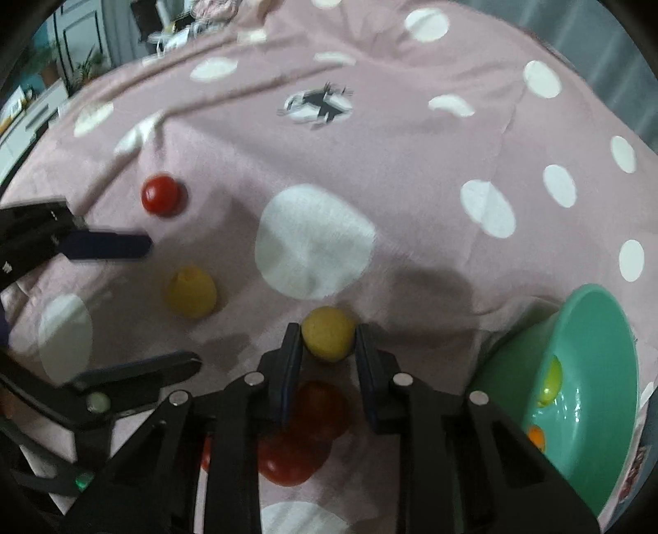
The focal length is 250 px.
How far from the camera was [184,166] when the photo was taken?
151mm

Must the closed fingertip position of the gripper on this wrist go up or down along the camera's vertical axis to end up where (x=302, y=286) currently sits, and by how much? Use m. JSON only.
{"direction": "up", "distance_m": 0.027}

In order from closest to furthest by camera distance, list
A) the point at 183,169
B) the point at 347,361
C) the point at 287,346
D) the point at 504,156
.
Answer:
1. the point at 287,346
2. the point at 347,361
3. the point at 183,169
4. the point at 504,156

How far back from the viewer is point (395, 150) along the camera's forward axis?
0.206 m

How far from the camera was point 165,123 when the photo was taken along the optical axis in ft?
0.484

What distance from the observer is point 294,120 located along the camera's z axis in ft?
0.665

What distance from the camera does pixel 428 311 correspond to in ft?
0.404

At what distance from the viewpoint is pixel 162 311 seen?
0.403 ft

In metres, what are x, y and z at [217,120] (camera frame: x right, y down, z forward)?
(-0.098, -0.128, 0.175)

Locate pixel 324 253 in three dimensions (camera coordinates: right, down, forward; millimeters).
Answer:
(-4, -9, 140)

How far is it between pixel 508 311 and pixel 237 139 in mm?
217

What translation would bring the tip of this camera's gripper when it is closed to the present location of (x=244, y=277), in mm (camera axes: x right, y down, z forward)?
(-52, -31, 12)

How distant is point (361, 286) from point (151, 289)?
0.418 ft

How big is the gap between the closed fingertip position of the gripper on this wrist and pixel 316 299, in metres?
0.024

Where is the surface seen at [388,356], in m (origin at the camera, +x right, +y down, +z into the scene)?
(0.024, 0.036, 0.096)

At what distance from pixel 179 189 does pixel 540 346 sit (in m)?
0.228

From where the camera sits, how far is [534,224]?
0.205m

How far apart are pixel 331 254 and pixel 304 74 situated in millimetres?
271

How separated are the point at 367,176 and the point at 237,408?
176 mm

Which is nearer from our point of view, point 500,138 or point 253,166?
point 253,166

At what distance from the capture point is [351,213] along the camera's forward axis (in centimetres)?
13.3

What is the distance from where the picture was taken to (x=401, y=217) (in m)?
0.174

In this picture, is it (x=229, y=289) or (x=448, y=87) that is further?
(x=448, y=87)

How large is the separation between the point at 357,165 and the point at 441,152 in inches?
4.05

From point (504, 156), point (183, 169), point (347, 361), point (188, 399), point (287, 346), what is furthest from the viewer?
point (504, 156)

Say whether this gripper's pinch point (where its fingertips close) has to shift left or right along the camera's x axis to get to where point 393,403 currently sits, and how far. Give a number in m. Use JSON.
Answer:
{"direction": "right", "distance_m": 0.019}
